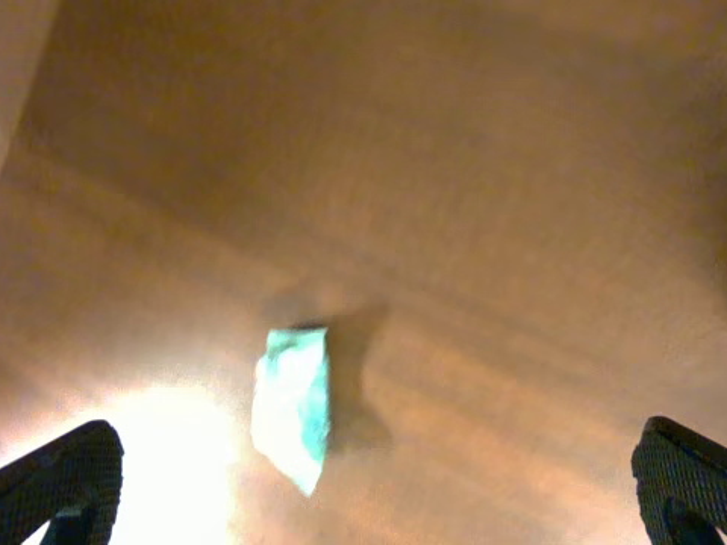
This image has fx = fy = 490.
**Question:** What's the depth to the small teal-and-white packet @ (x=293, y=406)?
**Answer:** 15.6 in.

**Question:** I'd like the distance from the camera to the spot at (x=453, y=218).
**Answer:** 15.9 in.

**Question:** Distance of the spot at (x=667, y=277) from the lens?
**Answer:** 14.0 in.

**Question:** What's the depth to the spot at (x=508, y=262)?
**Answer:** 15.4 in.

